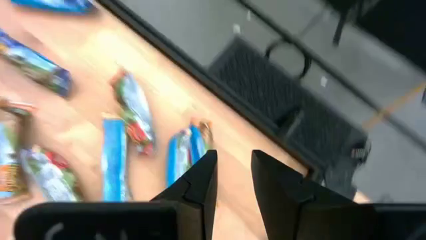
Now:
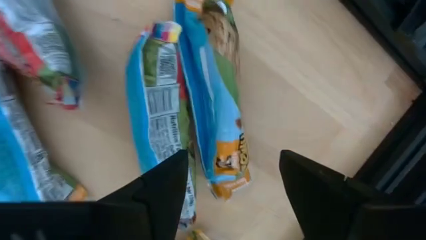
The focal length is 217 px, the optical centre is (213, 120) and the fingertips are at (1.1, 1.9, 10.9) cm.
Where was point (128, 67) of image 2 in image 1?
[170, 143]
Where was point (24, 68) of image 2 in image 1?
[138, 138]
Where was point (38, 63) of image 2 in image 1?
[144, 136]
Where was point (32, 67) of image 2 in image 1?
[141, 138]
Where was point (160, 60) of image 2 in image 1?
[183, 140]
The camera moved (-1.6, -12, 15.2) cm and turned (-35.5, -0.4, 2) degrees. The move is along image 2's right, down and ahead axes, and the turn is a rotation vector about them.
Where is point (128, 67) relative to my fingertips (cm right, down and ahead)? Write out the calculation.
Same point in image 1: (170, 143)
Lens distortion: small
Without the rotation = (170, 143) rotated by (35.5, 0.4, -2) degrees = (164, -1)
Shift in y = -1 − 67 = -68 px
Pixels from centre = -1 − 120 = -121 px
Depth = (focal length × move down − pixels from centre × move ahead) / shift = (217 × (-12) − (-121) × 15.2) / (-68) = (-2604 − (-1839.2)) / (-68) = -764.8 / (-68) = 11.2 cm
Right of the camera = (x − centre x) × depth / focal length = (128 − 213) × 11.2 / 217 = -4.4 cm
Down from the camera = (y − centre y) × depth / focal length = (67 − 120) × 11.2 / 217 = -2.7 cm
Offset = (right, down, depth) − fingertips = (-4.4, -2.7, 11.2) − (1.1, 1.9, 10.9) = (-5.5, -4.6, 0.3) cm
Between the fingers? no
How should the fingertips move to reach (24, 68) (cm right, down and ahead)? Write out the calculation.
Same point in image 1: (138, 138)
Lens distortion: small
Without the rotation = (138, 138) rotated by (35.5, 0.4, -2) degrees = (126, -6)
Shift in x = 126 − 24 = 102 px
Pixels from centre = 126 − 213 = -87 px
Depth = (focal length × move right − pixels from centre × move ahead) / shift = (217 × (-1.6) − (-87) × 15.2) / 102 = (-347.2 − (-1322.4)) / 102 = 975.2 / 102 = 9.6 cm
Right of the camera ≈ -8.6 cm
Down from the camera ≈ -2.3 cm
Offset = (right, down, depth) − fingertips = (-8.6, -2.3, 9.6) − (1.1, 1.9, 10.9) = (-9.7, -4.2, -1.3) cm
Between the fingers? no
